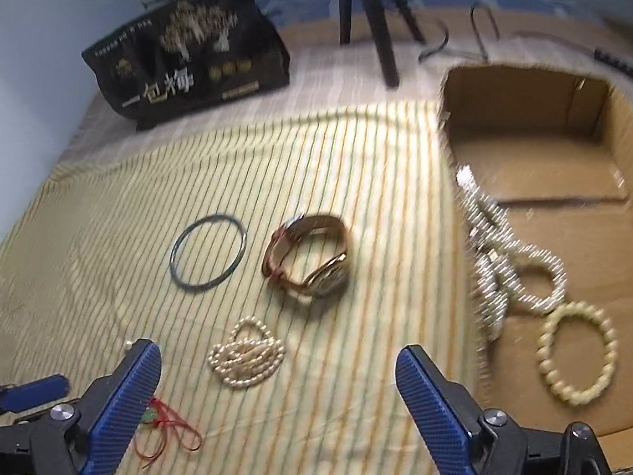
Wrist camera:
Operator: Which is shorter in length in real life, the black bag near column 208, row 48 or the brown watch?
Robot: brown watch
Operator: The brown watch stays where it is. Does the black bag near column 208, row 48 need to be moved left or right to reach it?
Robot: right
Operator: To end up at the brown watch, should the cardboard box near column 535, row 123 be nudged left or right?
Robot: left
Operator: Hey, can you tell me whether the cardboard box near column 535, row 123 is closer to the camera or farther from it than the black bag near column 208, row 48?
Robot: closer
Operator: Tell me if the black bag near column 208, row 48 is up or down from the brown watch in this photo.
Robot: up
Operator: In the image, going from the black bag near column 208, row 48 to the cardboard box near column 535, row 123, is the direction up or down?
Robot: down
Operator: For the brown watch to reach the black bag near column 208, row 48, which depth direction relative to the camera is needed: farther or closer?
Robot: farther
